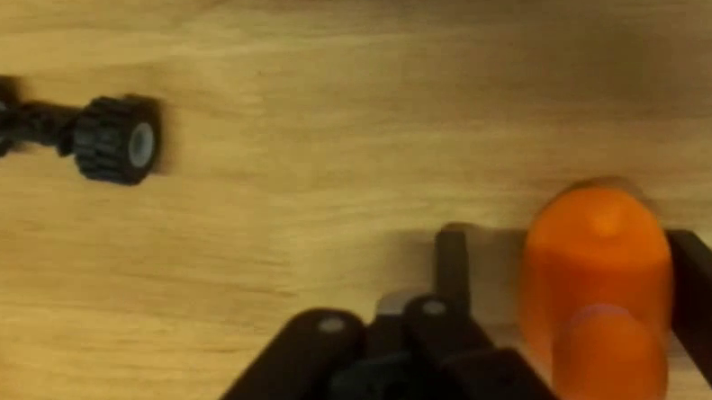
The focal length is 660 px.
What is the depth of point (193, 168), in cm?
17.4
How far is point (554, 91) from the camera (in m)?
0.158
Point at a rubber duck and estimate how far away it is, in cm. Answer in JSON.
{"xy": [599, 280], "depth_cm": 14.6}
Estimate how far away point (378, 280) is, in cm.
18.0
